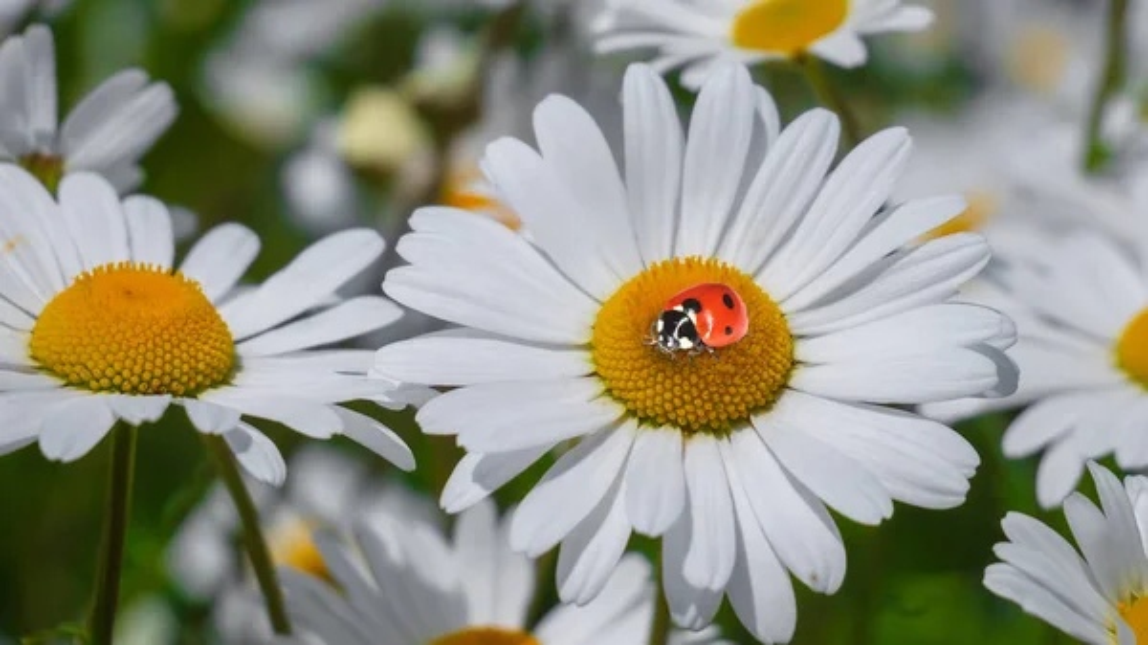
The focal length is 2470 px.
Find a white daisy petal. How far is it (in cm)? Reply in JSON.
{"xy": [475, 362], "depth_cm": 18.1}
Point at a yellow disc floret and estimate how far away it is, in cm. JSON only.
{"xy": [134, 333], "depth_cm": 18.4}
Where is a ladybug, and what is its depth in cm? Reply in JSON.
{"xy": [701, 320], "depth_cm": 18.2}
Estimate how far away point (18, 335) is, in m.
0.188
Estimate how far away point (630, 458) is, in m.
0.178
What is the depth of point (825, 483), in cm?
17.2
